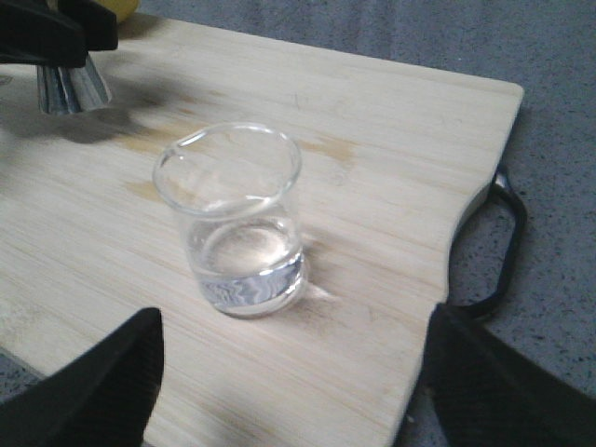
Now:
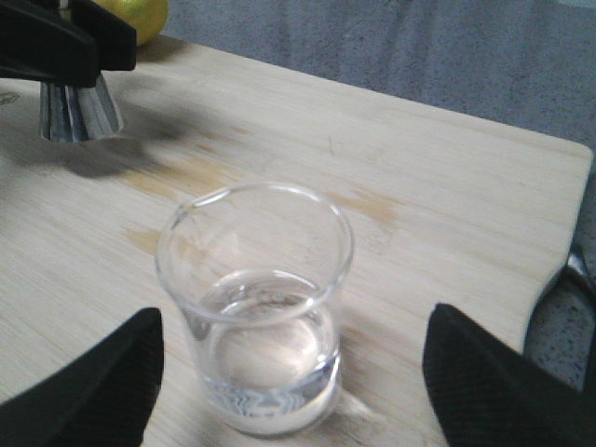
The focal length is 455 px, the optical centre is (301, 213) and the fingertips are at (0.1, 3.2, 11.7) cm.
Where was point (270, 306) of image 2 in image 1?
[248, 227]
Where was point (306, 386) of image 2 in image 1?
[278, 278]
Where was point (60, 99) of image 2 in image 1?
[54, 78]
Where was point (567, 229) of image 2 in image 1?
[495, 154]
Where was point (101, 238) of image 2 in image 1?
[104, 190]
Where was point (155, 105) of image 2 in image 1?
[137, 77]
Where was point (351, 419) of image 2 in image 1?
[315, 301]
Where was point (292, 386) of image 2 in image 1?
[267, 277]
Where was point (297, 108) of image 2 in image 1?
[266, 71]
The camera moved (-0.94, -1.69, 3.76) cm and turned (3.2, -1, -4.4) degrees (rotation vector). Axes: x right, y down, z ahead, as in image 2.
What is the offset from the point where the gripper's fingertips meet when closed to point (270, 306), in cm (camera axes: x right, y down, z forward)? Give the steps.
Same point in image 1: (248, 227)
Lens distortion: small
Without the rotation = (248, 227) rotated by (-3.2, 1, 4.4) degrees = (254, 249)
Parallax in y = 249 - 306 = -57 px
Pixels from centre = 249 - 213 = 36 px
Depth = (focal length × move down - pixels from centre × move ahead) / parallax = (455 × (-1.69) - 36 × 3.76) / (-57) = (-768.95 - 135.36) / (-57) = -904.31 / (-57) = 15.9 cm
Right of the camera = (x - centre x) × depth / focal length = (270 - 301) × 15.9 / 455 = -1.1 cm
Down from the camera = (y - centre y) × depth / focal length = (306 - 213) × 15.9 / 455 = 3.2 cm
From the fingertips = (right, down, depth) - fingertips = (-1.1, 3.2, 15.9) - (0.1, 3.2, 11.7) = (-1.2, 0.0, 4.2) cm
Between the fingers? no
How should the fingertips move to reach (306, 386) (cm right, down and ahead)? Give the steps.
Same point in image 1: (278, 278)
Lens distortion: small
Without the rotation = (278, 278) rotated by (-3.2, 1, 4.4) degrees = (280, 302)
Parallax in y = 302 - 386 = -84 px
Pixels from centre = 302 - 213 = 89 px
Depth = (focal length × move down - pixels from centre × move ahead) / parallax = (455 × (-1.69) - 89 × 3.76) / (-84) = (-768.95 - 334.64) / (-84) = -1103.59 / (-84) = 13.1 cm
Right of the camera = (x - centre x) × depth / focal length = (306 - 301) × 13.1 / 455 = 0.1 cm
Down from the camera = (y - centre y) × depth / focal length = (386 - 213) × 13.1 / 455 = 5.0 cm
From the fingertips = (right, down, depth) - fingertips = (0.1, 5.0, 13.1) - (0.1, 3.2, 11.7) = (0.0, 1.8, 1.4) cm
Between the fingers? no
